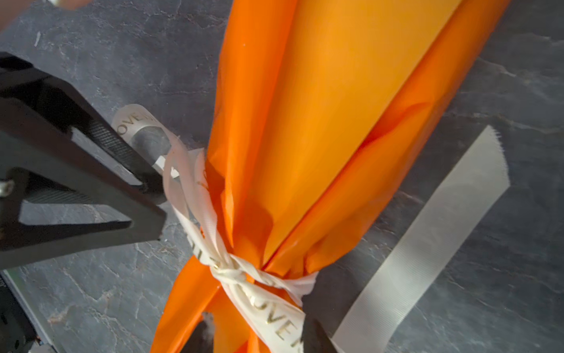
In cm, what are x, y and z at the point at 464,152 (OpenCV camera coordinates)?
(10.3, -1.3, 16.3)

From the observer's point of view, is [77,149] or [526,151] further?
[526,151]

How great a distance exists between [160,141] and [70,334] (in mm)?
211

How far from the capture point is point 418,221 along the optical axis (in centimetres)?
16.7

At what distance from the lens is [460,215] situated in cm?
16.1

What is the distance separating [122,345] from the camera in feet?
0.754

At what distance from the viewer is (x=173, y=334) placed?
0.472 ft

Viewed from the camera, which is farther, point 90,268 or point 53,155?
point 90,268

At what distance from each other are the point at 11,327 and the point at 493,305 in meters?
0.443

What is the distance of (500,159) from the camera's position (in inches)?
6.23

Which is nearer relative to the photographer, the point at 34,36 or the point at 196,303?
the point at 196,303

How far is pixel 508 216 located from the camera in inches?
6.11

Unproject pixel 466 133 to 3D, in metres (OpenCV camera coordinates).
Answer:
(0.104, -0.022, 0.163)

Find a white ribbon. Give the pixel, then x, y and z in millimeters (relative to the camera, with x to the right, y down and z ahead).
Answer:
[243, 275], at (-19, 45, 128)

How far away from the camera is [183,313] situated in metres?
0.147

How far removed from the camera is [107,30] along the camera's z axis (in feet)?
0.862

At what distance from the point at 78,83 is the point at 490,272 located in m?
0.380

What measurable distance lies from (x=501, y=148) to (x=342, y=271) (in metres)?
0.109
